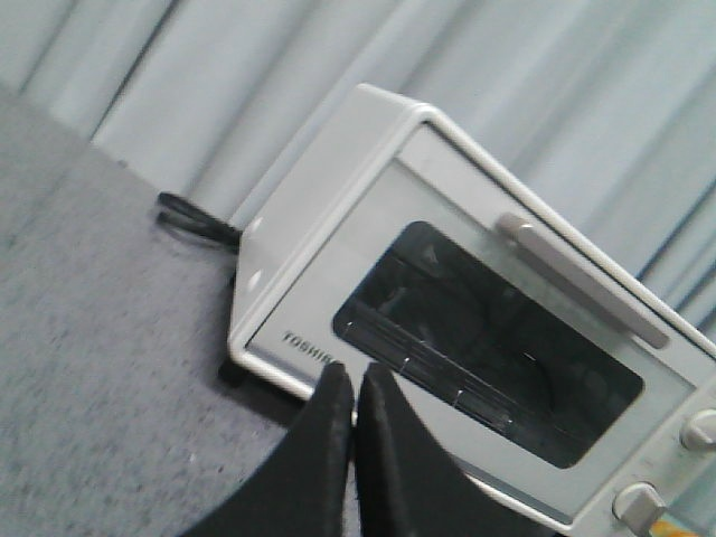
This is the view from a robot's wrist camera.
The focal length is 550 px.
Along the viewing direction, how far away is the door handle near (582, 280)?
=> 35.5 cm
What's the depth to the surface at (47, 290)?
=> 31.9 cm
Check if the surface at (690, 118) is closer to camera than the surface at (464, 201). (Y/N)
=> N
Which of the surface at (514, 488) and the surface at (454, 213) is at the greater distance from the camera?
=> The surface at (514, 488)
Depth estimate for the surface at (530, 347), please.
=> 37.6 cm
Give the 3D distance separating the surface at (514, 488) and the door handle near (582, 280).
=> 16.3 cm
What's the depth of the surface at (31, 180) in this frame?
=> 42.1 cm
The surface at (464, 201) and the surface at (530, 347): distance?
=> 11.8 cm
